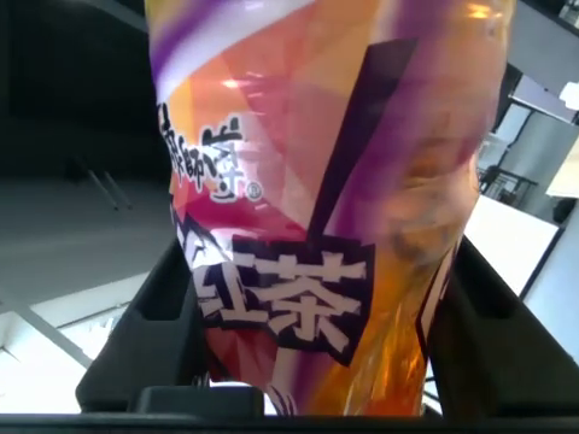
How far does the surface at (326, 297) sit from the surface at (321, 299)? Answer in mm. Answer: 1 mm.
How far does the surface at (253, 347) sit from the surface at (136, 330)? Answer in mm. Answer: 23 mm.
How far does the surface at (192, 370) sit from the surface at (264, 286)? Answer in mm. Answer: 23 mm.
